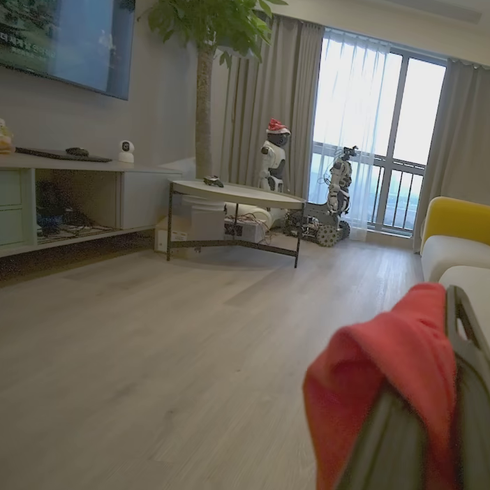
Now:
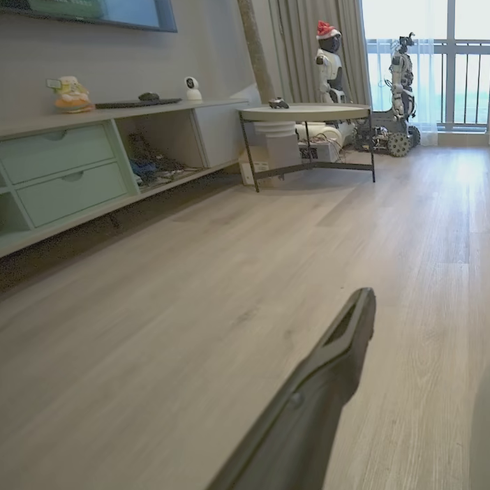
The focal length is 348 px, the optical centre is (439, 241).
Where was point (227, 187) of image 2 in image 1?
[135, 250]
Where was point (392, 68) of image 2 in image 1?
[333, 170]
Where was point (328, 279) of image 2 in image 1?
[225, 361]
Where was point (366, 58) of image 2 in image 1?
[310, 157]
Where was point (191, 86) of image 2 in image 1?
[126, 149]
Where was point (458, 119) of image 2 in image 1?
[387, 222]
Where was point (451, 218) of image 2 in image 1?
[364, 313]
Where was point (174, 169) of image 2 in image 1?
[82, 224]
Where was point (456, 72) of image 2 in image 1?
[391, 183]
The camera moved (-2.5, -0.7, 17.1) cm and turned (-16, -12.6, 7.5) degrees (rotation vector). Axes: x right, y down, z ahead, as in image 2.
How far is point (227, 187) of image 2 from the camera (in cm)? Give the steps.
In image 1: (135, 250)
Lens distortion: too large to triangulate
Estimated depth ≈ 217.4 cm
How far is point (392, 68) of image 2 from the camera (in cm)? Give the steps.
In image 1: (333, 170)
Lens distortion: small
Corrected for the turn = (333, 170) rotated by (16, 12.6, -7.5) degrees = (392, 77)
Disparity in y = 77 - 68 = 9 px, too small to triangulate
Estimated depth ≈ 296.8 cm
